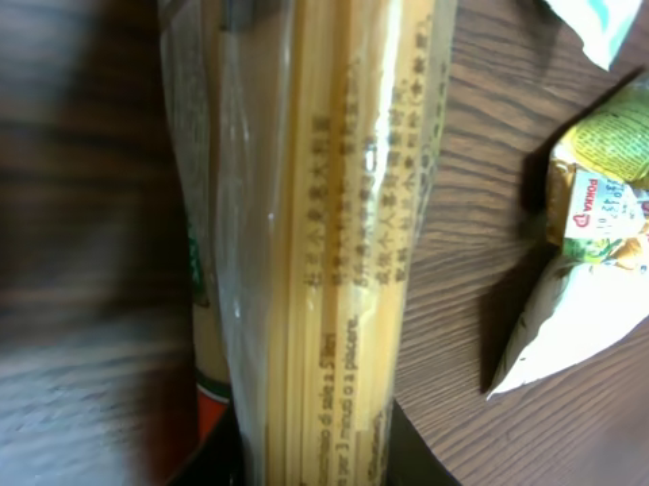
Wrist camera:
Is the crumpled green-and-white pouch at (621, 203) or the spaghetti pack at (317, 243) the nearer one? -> spaghetti pack
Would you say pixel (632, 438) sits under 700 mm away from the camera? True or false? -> True
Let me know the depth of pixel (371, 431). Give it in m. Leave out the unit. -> 0.060
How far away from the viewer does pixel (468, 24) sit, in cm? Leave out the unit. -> 16.1
